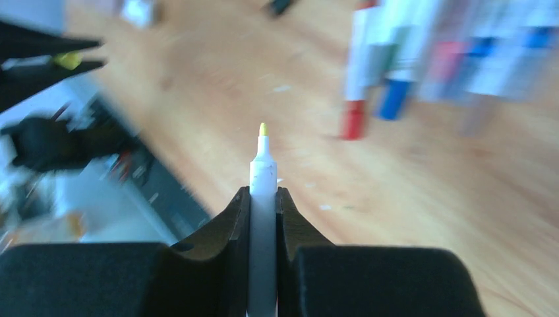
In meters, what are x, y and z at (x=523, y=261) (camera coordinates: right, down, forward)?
(0.172, 0.073, 0.196)

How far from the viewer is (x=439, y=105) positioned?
20.4 centimetres

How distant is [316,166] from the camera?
0.276 meters

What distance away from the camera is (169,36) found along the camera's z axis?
0.358 m

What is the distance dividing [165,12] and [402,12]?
0.288 m

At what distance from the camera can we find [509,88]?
17.9cm

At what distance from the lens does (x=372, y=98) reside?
230 mm

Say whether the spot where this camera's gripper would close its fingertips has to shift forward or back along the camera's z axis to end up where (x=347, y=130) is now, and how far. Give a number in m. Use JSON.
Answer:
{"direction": "forward", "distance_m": 0.099}

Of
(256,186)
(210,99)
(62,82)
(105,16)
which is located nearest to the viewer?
(256,186)

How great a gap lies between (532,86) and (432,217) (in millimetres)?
111

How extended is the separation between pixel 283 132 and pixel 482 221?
0.181 meters

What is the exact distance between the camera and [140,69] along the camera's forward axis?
410mm

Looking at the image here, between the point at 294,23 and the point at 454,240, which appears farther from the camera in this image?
the point at 294,23

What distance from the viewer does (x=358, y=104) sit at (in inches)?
9.34

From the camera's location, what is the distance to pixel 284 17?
0.852ft

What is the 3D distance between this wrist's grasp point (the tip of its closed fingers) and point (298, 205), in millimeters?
156

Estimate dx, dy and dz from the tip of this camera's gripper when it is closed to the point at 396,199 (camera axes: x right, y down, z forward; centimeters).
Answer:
(10.6, 1.6, 8.8)

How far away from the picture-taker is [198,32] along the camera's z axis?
0.328 metres

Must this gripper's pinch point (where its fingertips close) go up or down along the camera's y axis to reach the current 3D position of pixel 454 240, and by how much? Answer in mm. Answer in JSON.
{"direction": "down", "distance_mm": 46}

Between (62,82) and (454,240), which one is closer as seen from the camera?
(454,240)

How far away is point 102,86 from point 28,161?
170mm

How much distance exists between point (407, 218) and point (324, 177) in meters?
0.080

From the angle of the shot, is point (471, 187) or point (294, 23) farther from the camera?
point (294, 23)

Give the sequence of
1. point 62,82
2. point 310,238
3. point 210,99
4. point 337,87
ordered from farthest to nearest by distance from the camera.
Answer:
point 62,82 > point 210,99 > point 337,87 > point 310,238

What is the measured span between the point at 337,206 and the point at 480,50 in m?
0.165

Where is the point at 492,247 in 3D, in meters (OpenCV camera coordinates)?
(0.157, 0.066, 0.205)

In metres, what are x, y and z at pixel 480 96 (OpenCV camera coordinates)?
(0.137, -0.040, 0.189)
